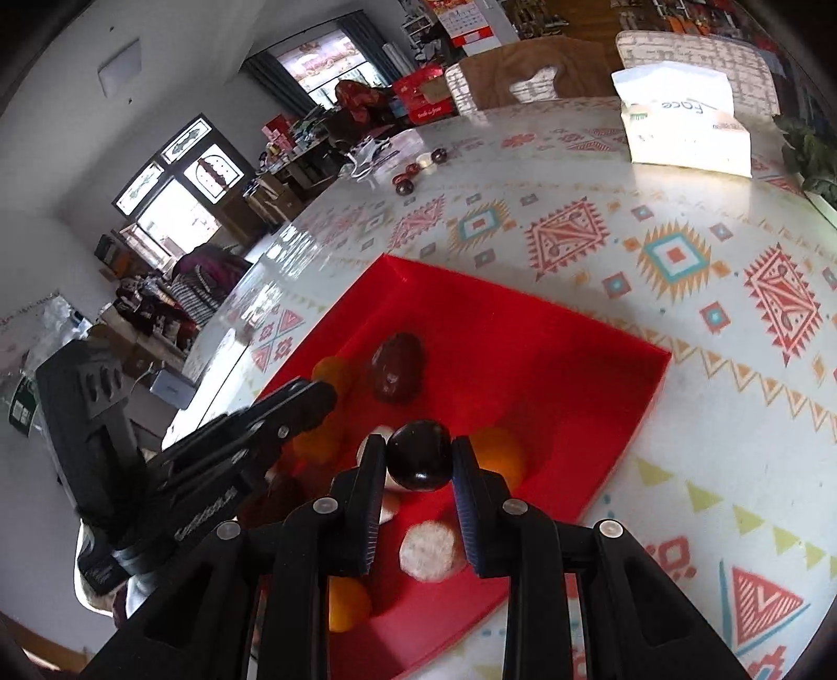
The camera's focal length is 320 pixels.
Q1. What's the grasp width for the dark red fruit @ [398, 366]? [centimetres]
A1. 3.5 centimetres

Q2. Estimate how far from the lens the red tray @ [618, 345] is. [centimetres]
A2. 12.9 centimetres

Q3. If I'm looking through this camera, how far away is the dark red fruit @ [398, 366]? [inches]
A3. 7.8 inches

